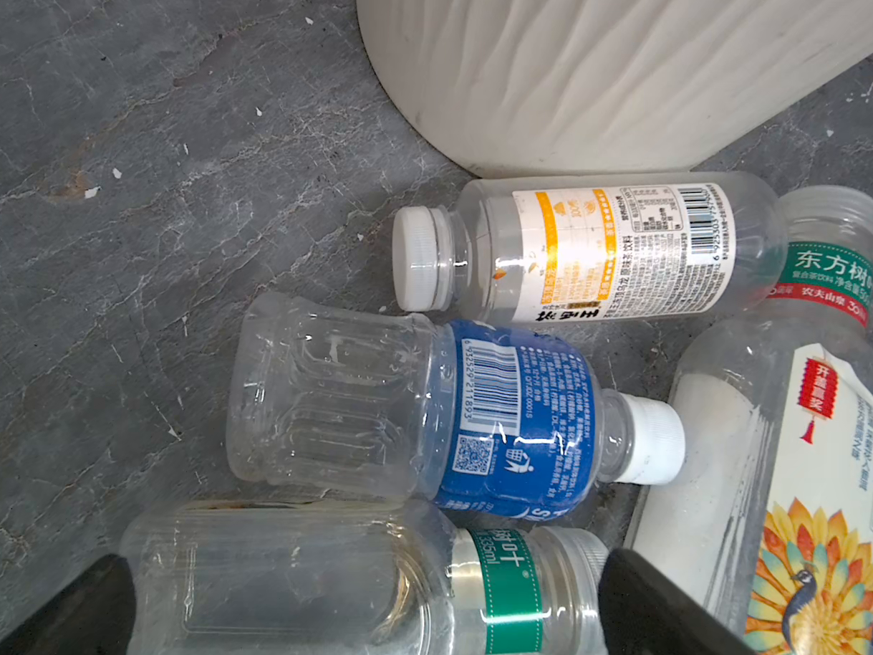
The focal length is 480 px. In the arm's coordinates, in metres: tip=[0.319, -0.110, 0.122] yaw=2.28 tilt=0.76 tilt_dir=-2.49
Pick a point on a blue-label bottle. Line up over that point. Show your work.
Blue-label bottle: at (462, 418)
Where the gripper would land: (354, 546)
Gap right in the image ≈ 0.034 m
Gap up in the image ≈ 0.035 m
Image right, in the arm's axes = (cos(yaw), sin(yaw)) = (cos(2.28), sin(2.28)) = (-0.651, 0.759)
Image up, in the arm's axes = (-sin(yaw), cos(yaw)) = (-0.759, -0.651)
Move = gap right · image right + gap up · image up = 0.034 · (-0.651, 0.759) + 0.035 · (-0.759, -0.651) = (-0.049, 0.003) m
Goal = tip + move = (0.319, -0.110) + (-0.049, 0.003) = (0.270, -0.107) m
Length of the move = √((-0.049)² + 0.003²) = 0.049 m
Lined up to begin with (within 0.02 m)? 0.049 ≥ 0.02, so no
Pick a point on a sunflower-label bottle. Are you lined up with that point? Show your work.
Sunflower-label bottle: at (783, 500)
Where the gripper would land: (354, 546)
Gap right in the image ≈ 0.137 m
Gap up in the image ≈ 0.010 m
Image right, in the arm's axes = (cos(yaw), sin(yaw)) = (cos(2.28), sin(2.28)) = (-0.651, 0.759)
Image up, in the arm's axes = (-sin(yaw), cos(yaw)) = (-0.759, -0.651)
Move = gap right · image right + gap up · image up = 0.137 · (-0.651, 0.759) + 0.010 · (-0.759, -0.651) = (-0.097, 0.097) m
Goal = tip + move = (0.319, -0.110) + (-0.097, 0.097) = (0.222, -0.013) m
Length of the move = √((-0.097)² + 0.097²) = 0.137 m
Lined up (within 0.02 m)? 0.137 ≥ 0.02, so no
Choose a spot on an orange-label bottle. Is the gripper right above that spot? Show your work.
Orange-label bottle: at (589, 248)
Where the gripper would land: (354, 546)
Gap right in the image ≈ 0.086 m
Gap up in the image ≈ 0.092 m
Image right, in the arm's axes = (cos(yaw), sin(yaw)) = (cos(2.28), sin(2.28)) = (-0.651, 0.759)
Image up, in the arm's axes = (-sin(yaw), cos(yaw)) = (-0.759, -0.651)
Move = gap right · image right + gap up · image up = 0.086 · (-0.651, 0.759) + 0.092 · (-0.759, -0.651) = (-0.126, 0.005) m
Goal = tip + move = (0.319, -0.110) + (-0.126, 0.005) = (0.193, -0.105) m
Length of the move = √((-0.126)² + 0.005²) = 0.126 m
Lined up (within 0.02 m)? 0.126 ≥ 0.02, so no
